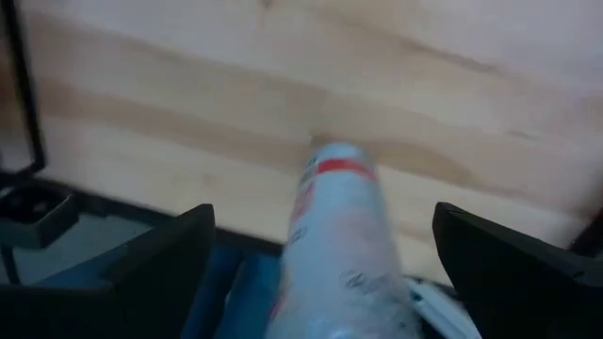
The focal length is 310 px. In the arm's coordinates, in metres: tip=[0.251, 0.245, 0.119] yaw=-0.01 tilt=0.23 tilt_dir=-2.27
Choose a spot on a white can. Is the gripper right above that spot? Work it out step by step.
White can: pixel (341, 247)
Spot straight below the gripper: (341, 106)
Error right in the picture ≈ 0.006 m
Error up in the picture ≈ -0.021 m
Picture right, in the arm's axes = (cos(yaw), sin(yaw)) = (cos(-0.01), sin(-0.01)) = (1.000, -0.010)
Picture up, in the arm's axes = (-sin(yaw), cos(yaw)) = (0.010, 1.000)
Move = error right × picture right + error up × picture up = 0.006 × (1.000, -0.010) + (-0.021) × (0.010, 1.000) = (0.006, -0.021) m
Goal = tip + move = (0.251, 0.245) + (0.006, -0.021) = (0.257, 0.224) m
Length of the move = √(0.006² + (-0.021)²) = 0.022 m
Lined up (within 0.02 m)? 0.022 ≥ 0.02, so no
